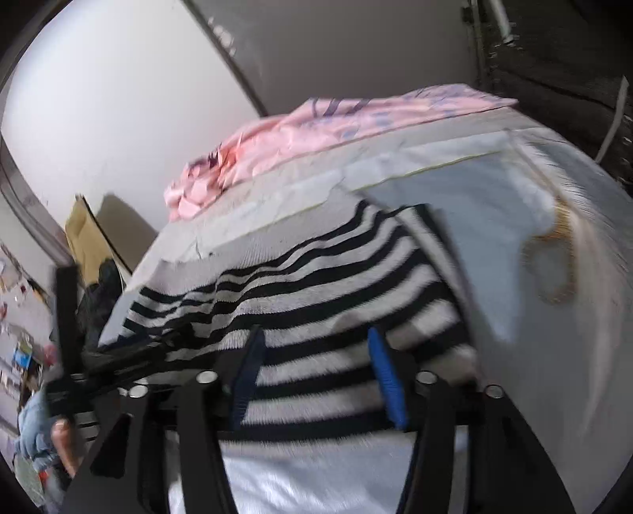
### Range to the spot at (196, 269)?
316 millimeters

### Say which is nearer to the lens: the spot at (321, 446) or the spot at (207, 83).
the spot at (321, 446)

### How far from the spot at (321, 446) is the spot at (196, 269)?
290 millimeters

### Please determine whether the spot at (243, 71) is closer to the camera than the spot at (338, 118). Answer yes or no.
no

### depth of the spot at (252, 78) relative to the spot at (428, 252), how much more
413 millimeters

